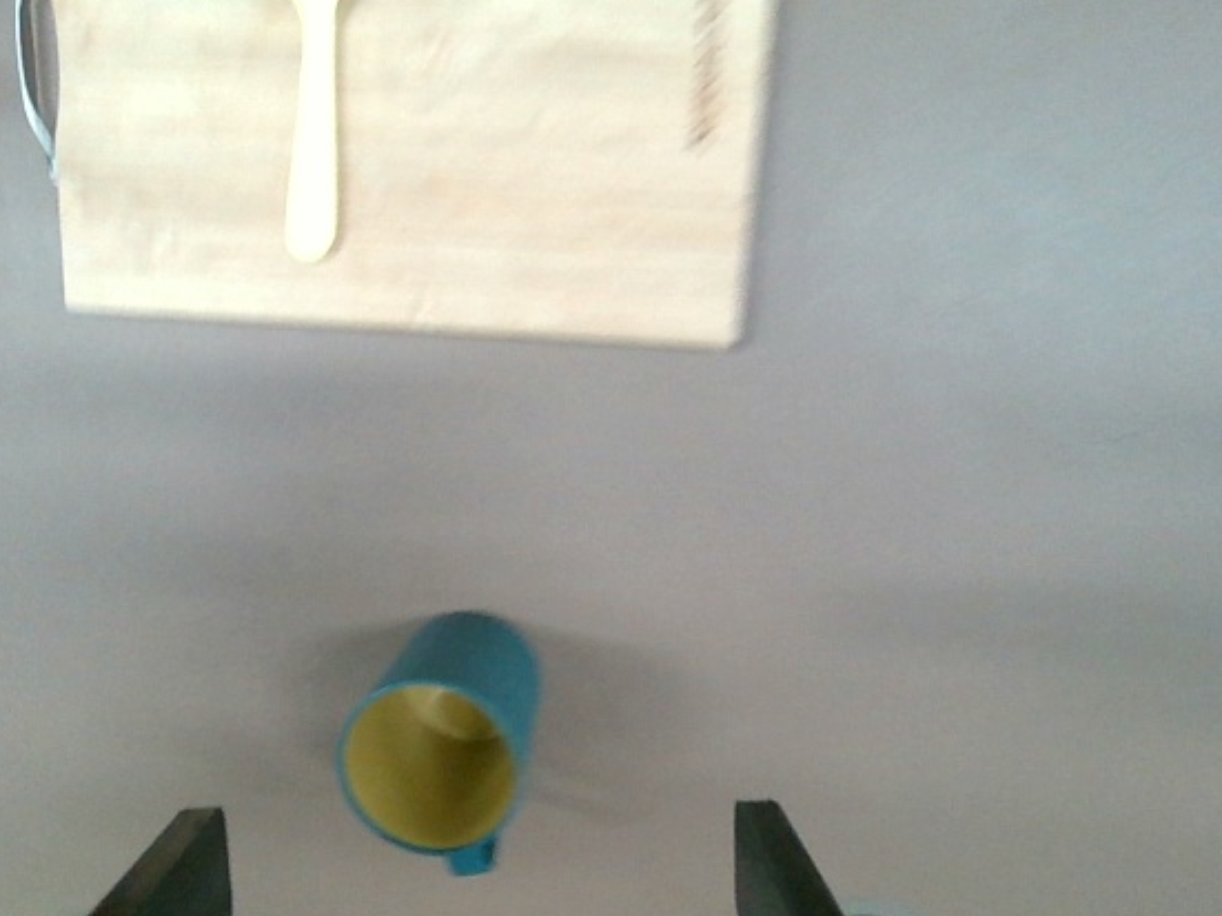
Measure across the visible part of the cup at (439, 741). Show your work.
Physical span ≈ 11.7 cm
Endpoints: (399, 846), (488, 614)
Span in pixels = √((488 − 399)² + (846 − 614)²) = 248 px
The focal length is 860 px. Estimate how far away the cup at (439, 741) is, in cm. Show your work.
Distance from the camera = focal length × physical span ÷ span in pixels = 860 × 11.7 ÷ 248 = 40.6 cm
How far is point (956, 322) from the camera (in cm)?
39.0
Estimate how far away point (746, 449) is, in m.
0.41
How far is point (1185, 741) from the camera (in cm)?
42.1
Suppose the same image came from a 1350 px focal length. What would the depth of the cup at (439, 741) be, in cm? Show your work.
Distance from the camera = focal length × physical span ÷ span in pixels = 1350 × 11.7 ÷ 248 = 63.7 cm
